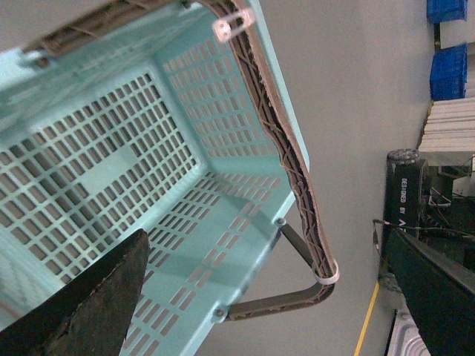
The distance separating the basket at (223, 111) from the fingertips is 37.6 cm.
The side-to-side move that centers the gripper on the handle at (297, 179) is 3.2 cm to the right.
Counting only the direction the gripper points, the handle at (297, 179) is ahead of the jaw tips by 10.3 cm.
